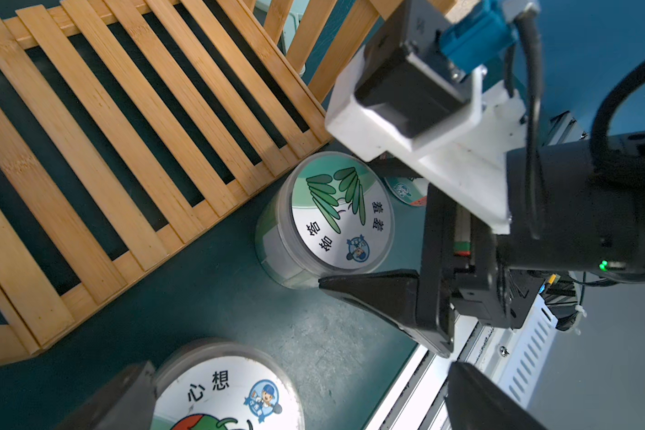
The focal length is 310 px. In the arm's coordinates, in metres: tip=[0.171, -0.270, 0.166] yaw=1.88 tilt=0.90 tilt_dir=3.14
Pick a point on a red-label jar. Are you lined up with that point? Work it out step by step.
Red-label jar: at (229, 400)
Where the gripper would land if lowered straight down: (248, 352)
Gap right in the picture ≈ -0.007 m
Gap up in the picture ≈ -0.020 m
Picture right, in the arm's axes = (cos(yaw), sin(yaw)) = (cos(1.88), sin(1.88)) = (-0.304, 0.953)
Picture up, in the arm's axes = (-sin(yaw), cos(yaw)) = (-0.953, -0.304)
Move = gap right × picture right + gap up × picture up = -0.007 × (-0.304, 0.953) + (-0.020) × (-0.953, -0.304) = (0.021, -0.001) m
Target = tip + move = (0.171, -0.270) + (0.021, -0.001) = (0.192, -0.271) m
Length of the move = √(0.021² + (-0.001)²) = 0.021 m
Lined up (within 0.02 m)? 0.021 ≥ 0.02, so no
